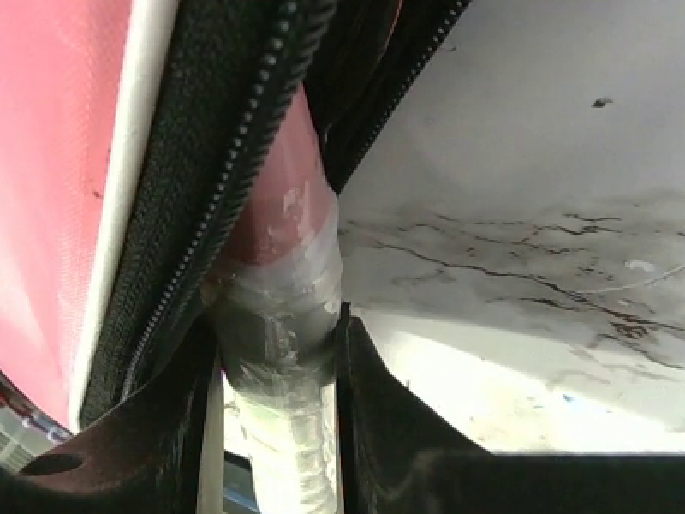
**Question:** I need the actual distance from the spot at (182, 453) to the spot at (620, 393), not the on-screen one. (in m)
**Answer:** 0.090 m

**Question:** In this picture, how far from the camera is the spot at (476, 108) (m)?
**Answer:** 0.095 m

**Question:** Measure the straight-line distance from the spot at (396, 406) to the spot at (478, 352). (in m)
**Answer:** 0.059 m

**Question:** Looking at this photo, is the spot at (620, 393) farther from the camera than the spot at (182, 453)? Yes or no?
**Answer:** yes

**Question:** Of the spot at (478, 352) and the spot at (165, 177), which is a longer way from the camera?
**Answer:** the spot at (478, 352)

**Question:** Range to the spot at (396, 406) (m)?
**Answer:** 0.093 m

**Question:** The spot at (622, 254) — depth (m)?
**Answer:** 0.105 m

